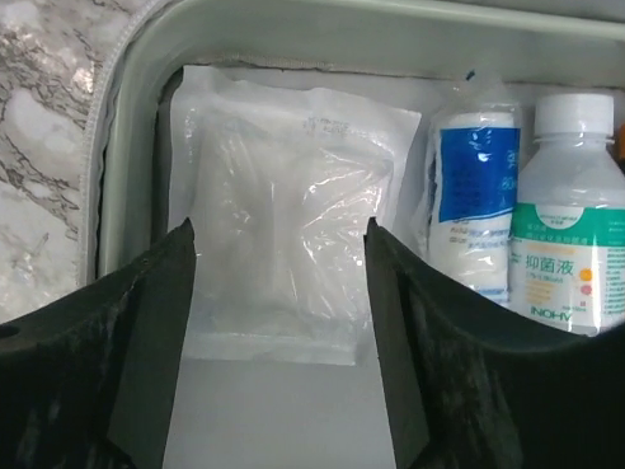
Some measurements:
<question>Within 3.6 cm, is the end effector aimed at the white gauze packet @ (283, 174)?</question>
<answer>Yes.</answer>
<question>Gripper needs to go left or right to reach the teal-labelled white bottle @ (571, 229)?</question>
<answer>right</answer>
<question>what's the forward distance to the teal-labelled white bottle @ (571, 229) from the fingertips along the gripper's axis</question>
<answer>Around 2.2 cm to go.</answer>
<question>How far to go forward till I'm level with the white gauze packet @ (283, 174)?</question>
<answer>Roughly 4.1 cm ahead of the tips.</answer>
